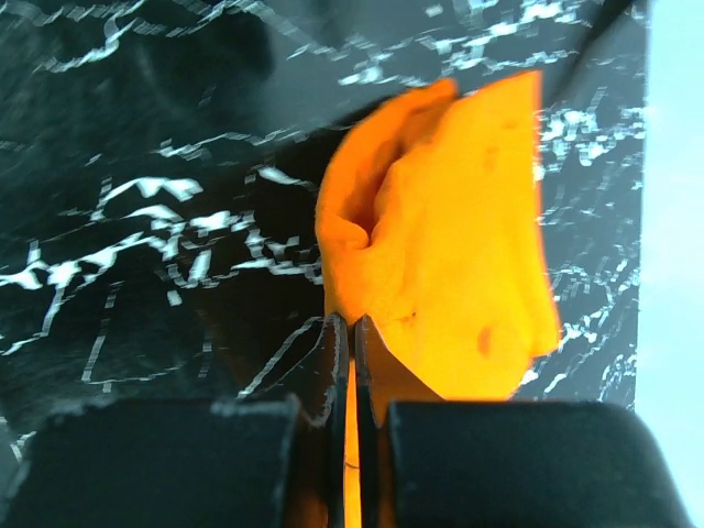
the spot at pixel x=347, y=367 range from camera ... 10 cm.
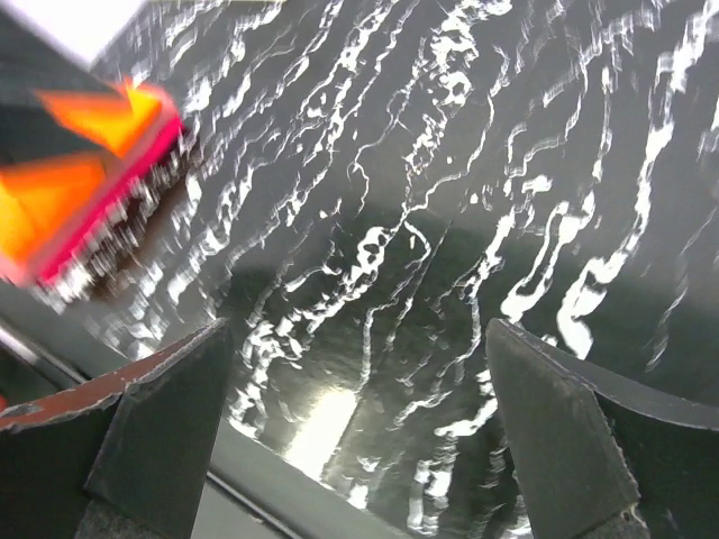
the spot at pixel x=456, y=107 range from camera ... 42 cm.
